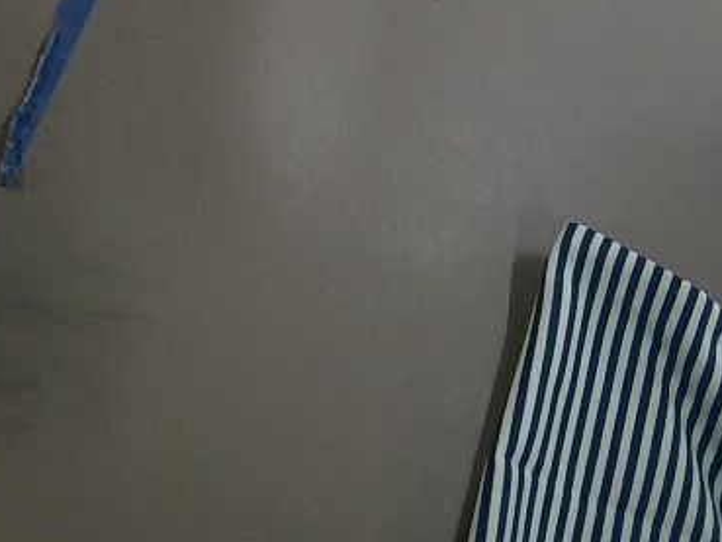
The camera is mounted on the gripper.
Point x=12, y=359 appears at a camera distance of 9.8 inches.
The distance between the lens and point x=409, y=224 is 12.5 inches.
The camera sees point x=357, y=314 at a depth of 11.7 inches.
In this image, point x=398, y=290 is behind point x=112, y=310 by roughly 1.7 inches.
